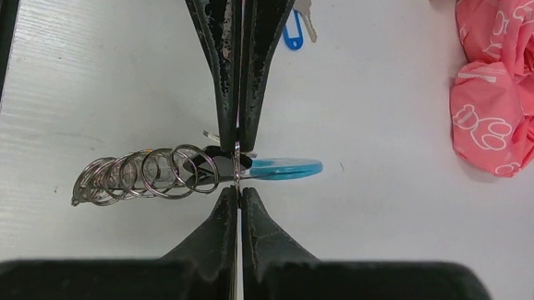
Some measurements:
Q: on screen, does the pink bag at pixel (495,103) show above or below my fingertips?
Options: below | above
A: above
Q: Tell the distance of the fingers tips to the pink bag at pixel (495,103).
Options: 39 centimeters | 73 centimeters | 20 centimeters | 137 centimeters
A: 39 centimeters
